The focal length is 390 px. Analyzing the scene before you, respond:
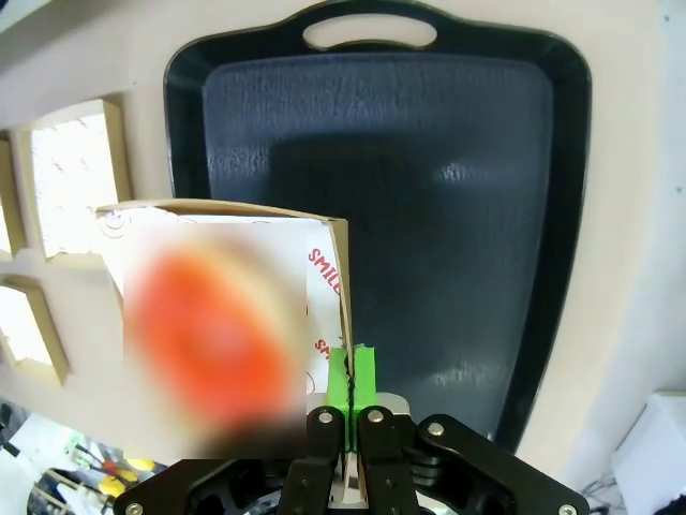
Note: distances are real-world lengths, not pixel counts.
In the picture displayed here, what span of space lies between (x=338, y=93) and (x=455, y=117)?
7.9cm

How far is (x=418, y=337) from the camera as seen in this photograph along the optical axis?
1.004ft

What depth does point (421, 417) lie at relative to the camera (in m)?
0.34

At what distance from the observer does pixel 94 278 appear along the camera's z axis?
349mm

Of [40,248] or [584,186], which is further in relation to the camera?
[40,248]

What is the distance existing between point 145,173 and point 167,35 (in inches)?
4.57

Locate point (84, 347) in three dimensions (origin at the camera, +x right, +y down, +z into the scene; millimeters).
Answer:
(-319, 99, 396)

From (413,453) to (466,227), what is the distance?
196 mm

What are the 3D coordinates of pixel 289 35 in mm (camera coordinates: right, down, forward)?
(-35, -147, 217)

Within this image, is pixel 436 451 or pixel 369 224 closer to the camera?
pixel 436 451

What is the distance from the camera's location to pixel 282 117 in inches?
10.05

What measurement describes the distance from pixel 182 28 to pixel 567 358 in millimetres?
420

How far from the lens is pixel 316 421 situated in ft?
0.36

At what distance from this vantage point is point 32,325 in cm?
40.7

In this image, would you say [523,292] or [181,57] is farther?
[523,292]

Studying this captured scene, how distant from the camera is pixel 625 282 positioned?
10.37 inches

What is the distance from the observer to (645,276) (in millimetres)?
925
